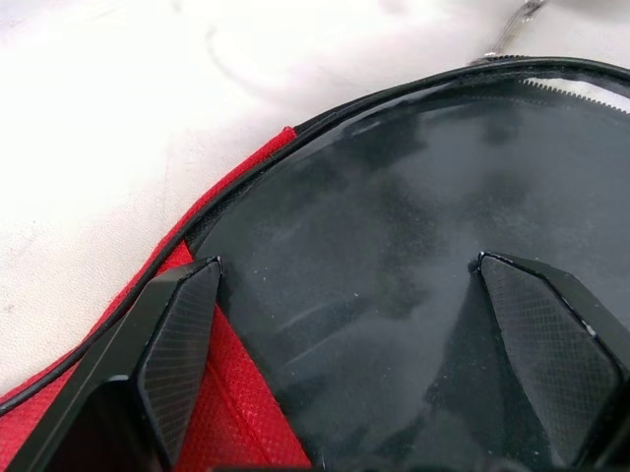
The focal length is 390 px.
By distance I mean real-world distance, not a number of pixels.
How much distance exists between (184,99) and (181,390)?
0.106 m

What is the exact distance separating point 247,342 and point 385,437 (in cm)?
3.9

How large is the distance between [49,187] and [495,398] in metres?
0.142

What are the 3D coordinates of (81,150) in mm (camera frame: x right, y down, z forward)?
(-78, -29, 131)

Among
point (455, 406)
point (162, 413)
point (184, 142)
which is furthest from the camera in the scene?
point (184, 142)

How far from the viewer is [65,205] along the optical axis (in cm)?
12.0

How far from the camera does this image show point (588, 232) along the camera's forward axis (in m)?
0.107

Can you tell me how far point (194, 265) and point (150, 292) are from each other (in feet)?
0.049

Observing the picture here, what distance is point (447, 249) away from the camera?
0.107 m

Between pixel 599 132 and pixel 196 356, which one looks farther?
pixel 599 132

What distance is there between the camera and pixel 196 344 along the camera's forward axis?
8.0 cm

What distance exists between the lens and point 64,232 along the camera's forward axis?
11.5 centimetres

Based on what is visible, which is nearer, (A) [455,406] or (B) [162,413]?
(B) [162,413]

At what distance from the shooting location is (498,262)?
3.54 inches

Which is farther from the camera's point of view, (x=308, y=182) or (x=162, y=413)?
(x=308, y=182)

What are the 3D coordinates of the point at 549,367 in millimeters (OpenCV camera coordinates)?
(45, 25, 72)

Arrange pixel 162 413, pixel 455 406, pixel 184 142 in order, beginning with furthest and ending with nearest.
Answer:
pixel 184 142, pixel 455 406, pixel 162 413

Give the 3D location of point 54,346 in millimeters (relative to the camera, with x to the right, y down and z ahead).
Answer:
(-66, 29, 99)

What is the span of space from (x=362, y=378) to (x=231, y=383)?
0.101 feet

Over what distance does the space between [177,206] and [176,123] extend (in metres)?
0.033

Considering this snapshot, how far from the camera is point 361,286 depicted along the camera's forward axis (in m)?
0.103

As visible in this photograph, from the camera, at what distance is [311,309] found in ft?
0.330

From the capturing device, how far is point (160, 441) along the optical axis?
0.064 meters
